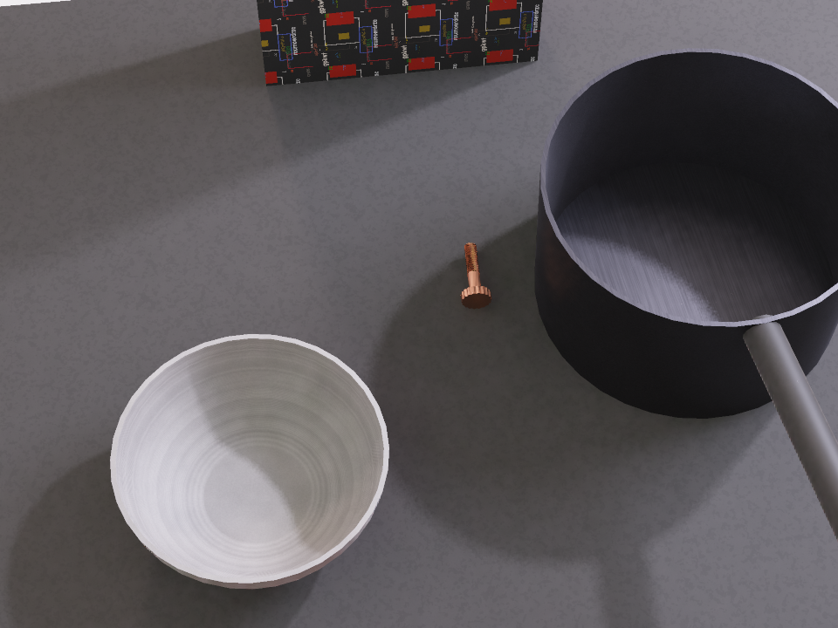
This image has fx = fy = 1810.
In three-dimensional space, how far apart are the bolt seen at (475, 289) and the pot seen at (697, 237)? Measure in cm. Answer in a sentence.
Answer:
The segment joining the bolt seen at (475, 289) and the pot seen at (697, 237) has a length of 15.4 centimetres.
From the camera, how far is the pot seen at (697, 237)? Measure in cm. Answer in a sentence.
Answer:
The photo places the pot seen at (697, 237) at a depth of 117.5 centimetres.
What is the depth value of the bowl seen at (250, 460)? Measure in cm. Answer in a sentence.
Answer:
Along the camera's viewing axis, the bowl seen at (250, 460) is 109.1 centimetres out.
